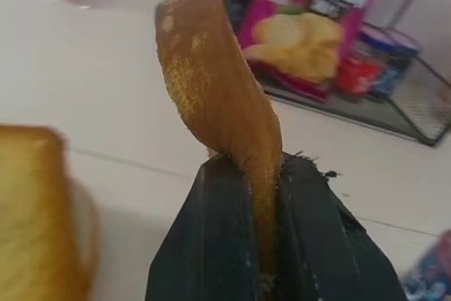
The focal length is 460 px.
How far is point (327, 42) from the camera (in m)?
0.468
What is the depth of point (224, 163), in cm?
8.4
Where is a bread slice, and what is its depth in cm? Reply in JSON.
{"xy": [216, 76], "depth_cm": 8.3}
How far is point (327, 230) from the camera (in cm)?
6.8
